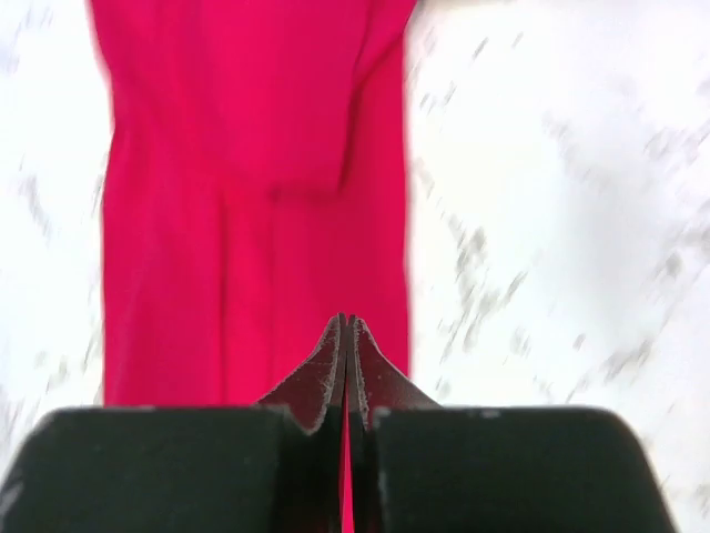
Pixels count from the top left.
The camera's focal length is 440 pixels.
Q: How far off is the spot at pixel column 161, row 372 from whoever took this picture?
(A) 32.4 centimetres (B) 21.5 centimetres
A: A
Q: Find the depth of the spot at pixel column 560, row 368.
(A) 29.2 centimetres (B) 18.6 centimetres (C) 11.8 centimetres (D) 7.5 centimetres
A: A
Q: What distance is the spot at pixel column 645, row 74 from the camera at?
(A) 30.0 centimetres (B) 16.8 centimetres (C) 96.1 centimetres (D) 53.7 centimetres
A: A
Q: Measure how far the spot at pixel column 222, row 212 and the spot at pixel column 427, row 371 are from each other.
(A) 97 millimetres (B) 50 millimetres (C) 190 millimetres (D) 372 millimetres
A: C
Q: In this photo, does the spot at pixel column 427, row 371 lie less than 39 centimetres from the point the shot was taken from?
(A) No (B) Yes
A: B
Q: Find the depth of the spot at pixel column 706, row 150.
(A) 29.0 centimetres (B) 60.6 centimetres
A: A
